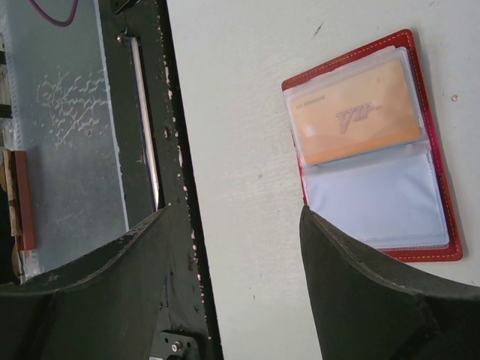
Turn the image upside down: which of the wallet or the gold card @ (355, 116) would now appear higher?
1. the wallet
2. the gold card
1. the wallet
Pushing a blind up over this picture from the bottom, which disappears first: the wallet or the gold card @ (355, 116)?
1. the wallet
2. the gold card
1. the wallet
